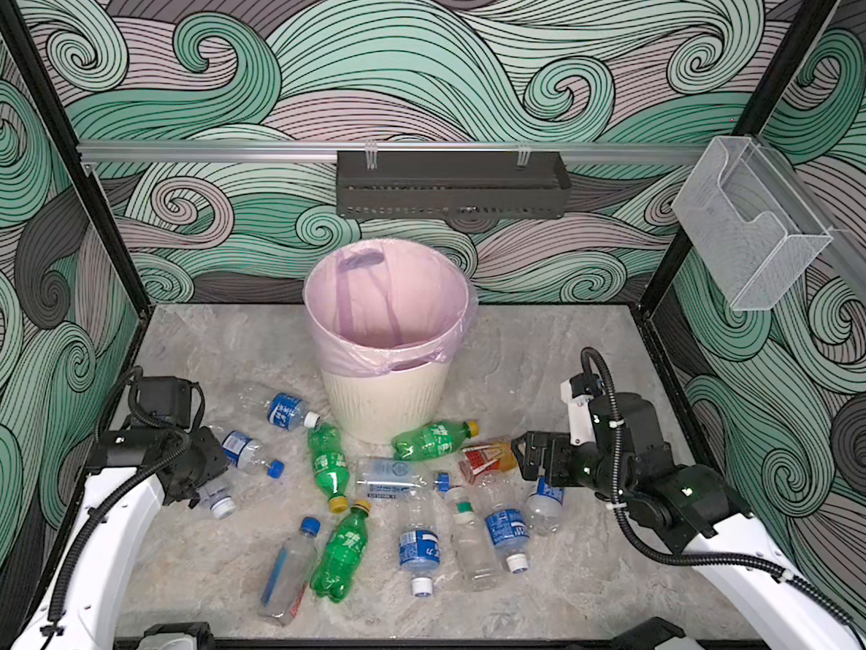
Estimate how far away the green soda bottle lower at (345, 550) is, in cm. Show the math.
Opposite edges: (321, 598), (369, 502)
Actual size ≈ 16.4 cm
Size in pixels = √((369 - 321)² + (598 - 502)²) = 107 px
Focal length ≈ 530 px
Distance = focal length · actual size / size in pixels = 530 · 16.4 / 107 = 81.2 cm
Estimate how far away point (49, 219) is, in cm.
92.8
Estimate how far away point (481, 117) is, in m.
0.941
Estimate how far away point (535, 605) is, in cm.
81.9
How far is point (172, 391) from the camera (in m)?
0.639
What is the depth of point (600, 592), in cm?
83.1
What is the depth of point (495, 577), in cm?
81.7
